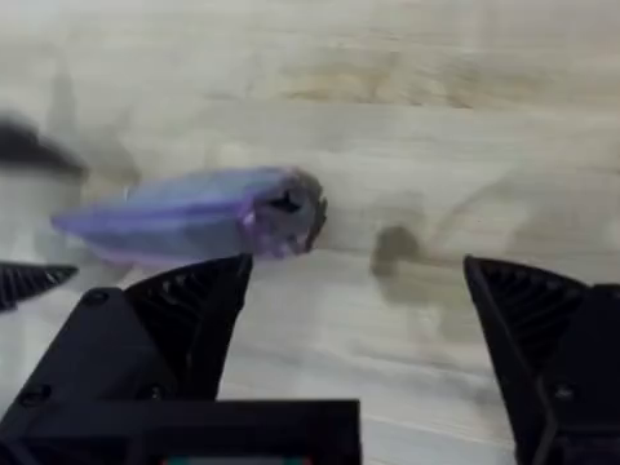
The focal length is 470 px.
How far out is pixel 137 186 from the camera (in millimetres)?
493

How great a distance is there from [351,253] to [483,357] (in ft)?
0.472

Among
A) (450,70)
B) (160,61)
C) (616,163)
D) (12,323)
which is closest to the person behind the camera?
(616,163)

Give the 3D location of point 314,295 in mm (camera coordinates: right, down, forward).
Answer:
(5, 58, 438)

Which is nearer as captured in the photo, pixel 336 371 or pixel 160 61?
pixel 336 371

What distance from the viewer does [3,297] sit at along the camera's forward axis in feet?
1.292

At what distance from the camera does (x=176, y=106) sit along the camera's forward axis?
476mm

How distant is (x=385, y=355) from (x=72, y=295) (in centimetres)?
33.4

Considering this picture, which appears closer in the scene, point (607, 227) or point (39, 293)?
point (607, 227)

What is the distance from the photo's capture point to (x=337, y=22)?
1.382 feet

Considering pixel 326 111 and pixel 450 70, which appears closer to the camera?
pixel 450 70

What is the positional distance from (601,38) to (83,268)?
20.81 inches

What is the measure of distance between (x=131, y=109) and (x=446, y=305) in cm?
36.3

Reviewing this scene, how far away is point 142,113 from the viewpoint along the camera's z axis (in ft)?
1.605

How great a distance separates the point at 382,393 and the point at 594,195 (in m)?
0.245

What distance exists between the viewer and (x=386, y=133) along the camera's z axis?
411 mm

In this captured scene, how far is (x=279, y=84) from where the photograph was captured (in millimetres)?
441

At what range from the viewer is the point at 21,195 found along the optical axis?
54.0 centimetres

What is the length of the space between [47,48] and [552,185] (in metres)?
0.522

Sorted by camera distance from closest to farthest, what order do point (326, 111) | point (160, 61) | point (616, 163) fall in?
point (616, 163) < point (326, 111) < point (160, 61)

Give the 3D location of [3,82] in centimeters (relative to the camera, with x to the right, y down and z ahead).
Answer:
(-33.1, -16.4, 54.4)

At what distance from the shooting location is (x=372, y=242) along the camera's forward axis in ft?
1.373

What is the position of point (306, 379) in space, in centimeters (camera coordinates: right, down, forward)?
(-0.2, 13.6, 44.2)
